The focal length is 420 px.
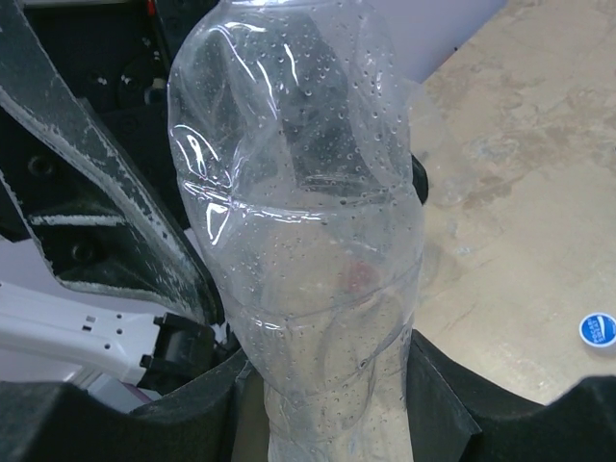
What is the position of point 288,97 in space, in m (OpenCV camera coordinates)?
(-0.004, -0.028, 0.088)

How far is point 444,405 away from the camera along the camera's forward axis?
74 millimetres

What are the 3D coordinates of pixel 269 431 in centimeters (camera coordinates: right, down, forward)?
(-1.0, 5.0, 10.5)

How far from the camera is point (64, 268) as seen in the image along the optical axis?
5.63 inches

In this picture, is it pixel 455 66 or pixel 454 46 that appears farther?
pixel 454 46

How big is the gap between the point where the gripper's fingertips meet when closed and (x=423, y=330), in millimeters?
313

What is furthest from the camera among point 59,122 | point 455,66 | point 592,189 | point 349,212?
point 455,66

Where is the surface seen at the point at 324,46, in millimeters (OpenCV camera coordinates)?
(4, -38, 86)

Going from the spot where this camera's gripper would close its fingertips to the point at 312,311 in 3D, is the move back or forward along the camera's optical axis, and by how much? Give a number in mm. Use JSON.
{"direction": "back", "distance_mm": 53}

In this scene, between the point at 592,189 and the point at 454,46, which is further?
the point at 454,46

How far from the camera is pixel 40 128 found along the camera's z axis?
0.365 ft

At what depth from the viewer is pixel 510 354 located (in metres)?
0.356

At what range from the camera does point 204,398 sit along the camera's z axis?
0.080 m

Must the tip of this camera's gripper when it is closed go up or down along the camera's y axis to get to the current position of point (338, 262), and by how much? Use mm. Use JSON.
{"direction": "up", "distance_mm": 31}

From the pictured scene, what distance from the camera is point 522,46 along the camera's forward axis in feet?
1.888

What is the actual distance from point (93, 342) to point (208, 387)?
16.39 inches

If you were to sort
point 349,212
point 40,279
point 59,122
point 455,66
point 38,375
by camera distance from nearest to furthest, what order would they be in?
point 349,212 < point 59,122 < point 455,66 < point 40,279 < point 38,375

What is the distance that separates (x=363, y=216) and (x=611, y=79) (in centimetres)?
51.1

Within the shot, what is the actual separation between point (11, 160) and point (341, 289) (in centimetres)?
10.8

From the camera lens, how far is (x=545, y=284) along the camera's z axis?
0.369 metres

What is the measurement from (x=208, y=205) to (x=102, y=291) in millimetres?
66

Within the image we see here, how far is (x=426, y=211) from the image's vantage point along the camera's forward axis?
0.521 meters

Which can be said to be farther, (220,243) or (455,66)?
(455,66)

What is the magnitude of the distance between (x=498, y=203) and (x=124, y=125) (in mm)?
413

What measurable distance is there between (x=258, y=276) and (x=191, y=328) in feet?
1.439

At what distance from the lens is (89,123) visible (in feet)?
0.371

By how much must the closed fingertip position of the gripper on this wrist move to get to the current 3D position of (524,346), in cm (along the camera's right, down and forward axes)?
(18.0, 6.5, 20.6)
